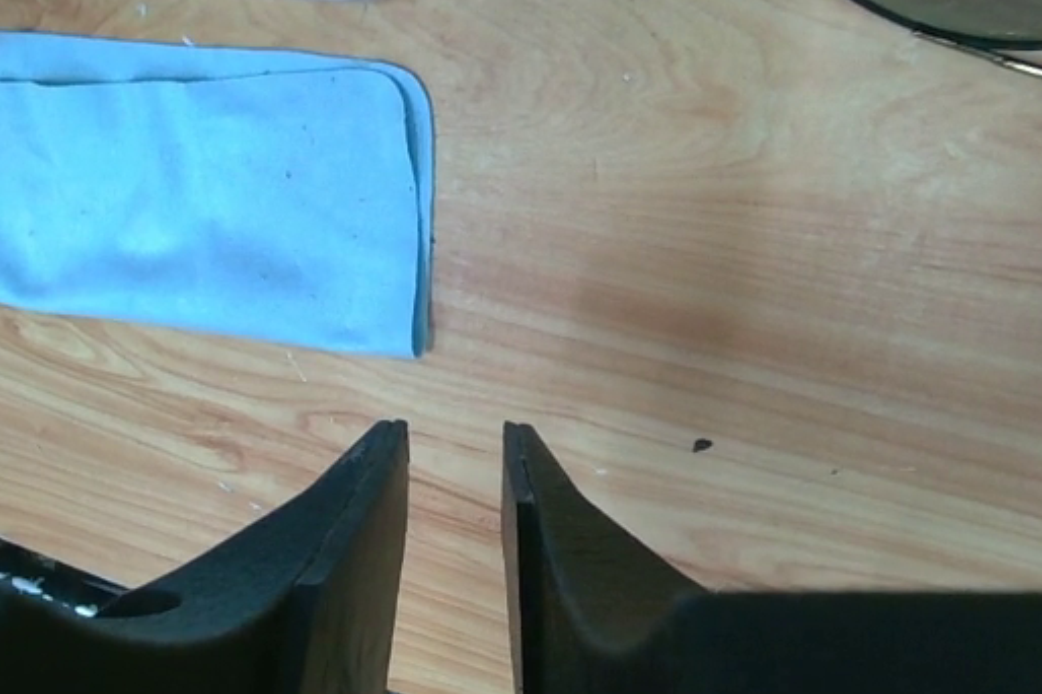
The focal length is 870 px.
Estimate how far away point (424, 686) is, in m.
0.239
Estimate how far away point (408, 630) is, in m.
0.235
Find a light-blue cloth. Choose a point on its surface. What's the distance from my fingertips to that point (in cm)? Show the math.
Where the fingertips would meet: at (451, 444), depth ≈ 14.9 cm
Light-blue cloth: at (187, 187), depth ≈ 21.2 cm
Forward = object depth - fingertip depth = 21.2 - 14.9 = 6.3 cm
Right of the fingertips ≈ -6.7 cm
Down from the fingertips ≈ -5.4 cm
Straight-line distance = √(forward² + right² + down²) = √(6.3² + (-6.7)² + (-5.4)²) = 10.7 cm
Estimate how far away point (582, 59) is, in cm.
17.7
